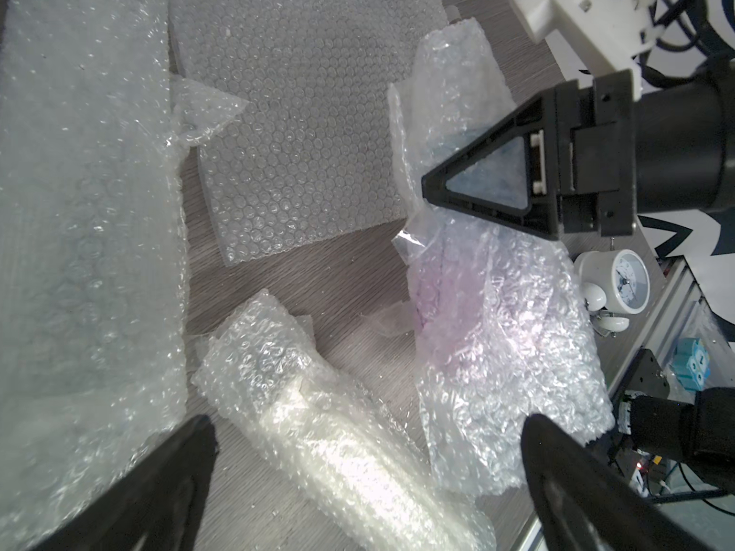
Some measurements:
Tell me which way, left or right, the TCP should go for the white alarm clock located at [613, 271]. right
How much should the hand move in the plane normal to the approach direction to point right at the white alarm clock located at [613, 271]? 29.7 centimetres right and 10.2 centimetres down
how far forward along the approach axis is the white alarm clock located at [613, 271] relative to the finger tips 26.8 centimetres
